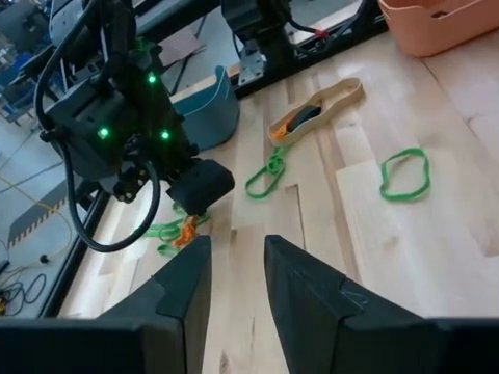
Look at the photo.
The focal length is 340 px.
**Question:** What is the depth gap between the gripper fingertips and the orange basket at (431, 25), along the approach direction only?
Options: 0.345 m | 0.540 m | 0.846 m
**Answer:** 0.345 m

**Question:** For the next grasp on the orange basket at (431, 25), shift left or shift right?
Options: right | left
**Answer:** right

